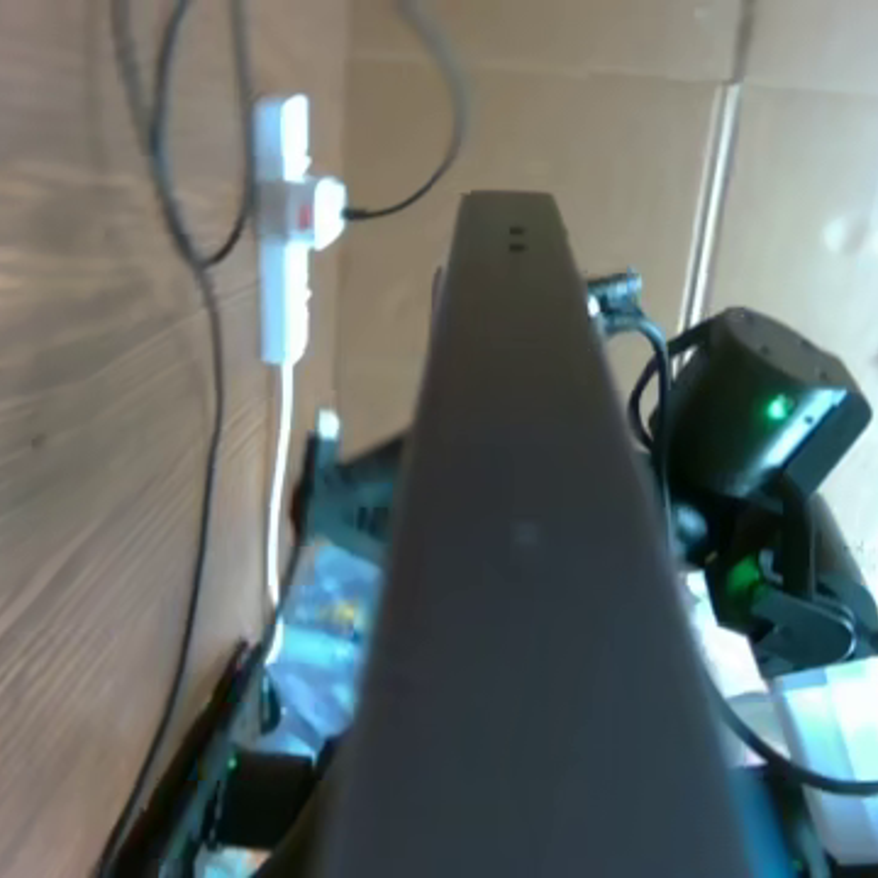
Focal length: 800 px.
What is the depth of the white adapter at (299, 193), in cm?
63.7
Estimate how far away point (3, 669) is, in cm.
31.2
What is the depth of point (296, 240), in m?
0.602
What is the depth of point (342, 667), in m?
1.149
